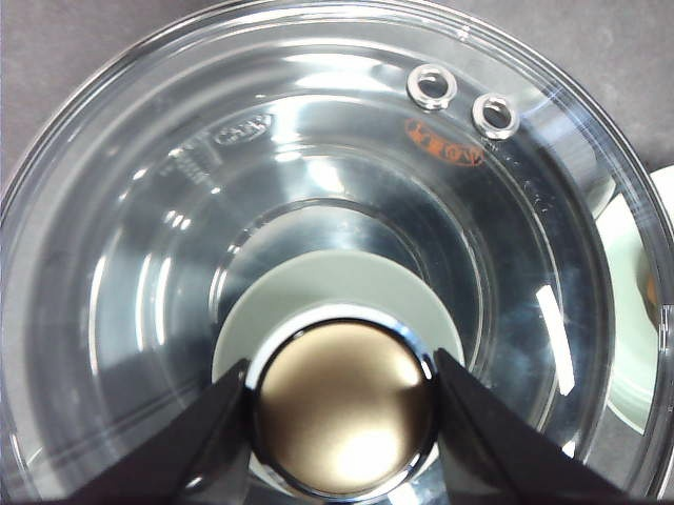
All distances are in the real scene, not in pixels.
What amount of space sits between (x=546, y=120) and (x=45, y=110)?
1.044 ft

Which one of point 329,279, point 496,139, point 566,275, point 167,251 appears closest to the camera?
point 329,279

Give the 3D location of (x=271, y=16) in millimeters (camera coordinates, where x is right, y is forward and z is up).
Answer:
(-27, 162, 80)

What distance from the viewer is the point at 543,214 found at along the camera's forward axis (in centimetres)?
21.5

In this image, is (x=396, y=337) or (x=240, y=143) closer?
(x=396, y=337)

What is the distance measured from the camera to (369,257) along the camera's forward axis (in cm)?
13.7

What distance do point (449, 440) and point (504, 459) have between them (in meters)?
0.024

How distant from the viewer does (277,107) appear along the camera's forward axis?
21.1cm

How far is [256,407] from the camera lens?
10.1 cm

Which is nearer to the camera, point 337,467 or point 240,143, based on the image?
point 337,467

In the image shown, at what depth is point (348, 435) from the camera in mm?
97

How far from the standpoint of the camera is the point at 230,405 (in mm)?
87

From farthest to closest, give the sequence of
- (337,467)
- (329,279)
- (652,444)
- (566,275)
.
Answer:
1. (566,275)
2. (652,444)
3. (329,279)
4. (337,467)

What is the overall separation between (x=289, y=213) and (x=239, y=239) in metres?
0.033

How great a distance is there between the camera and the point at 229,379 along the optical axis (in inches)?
3.85

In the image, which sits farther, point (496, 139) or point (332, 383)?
point (496, 139)

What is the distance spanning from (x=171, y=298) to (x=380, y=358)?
183 mm

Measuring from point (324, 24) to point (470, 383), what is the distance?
0.439ft

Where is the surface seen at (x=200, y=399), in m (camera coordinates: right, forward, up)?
(-0.028, 0.089, -0.027)

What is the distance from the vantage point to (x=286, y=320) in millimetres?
110

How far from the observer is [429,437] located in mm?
100

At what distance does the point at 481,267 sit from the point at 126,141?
19.3 centimetres

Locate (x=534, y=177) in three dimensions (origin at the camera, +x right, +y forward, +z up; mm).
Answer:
(79, 206, 32)
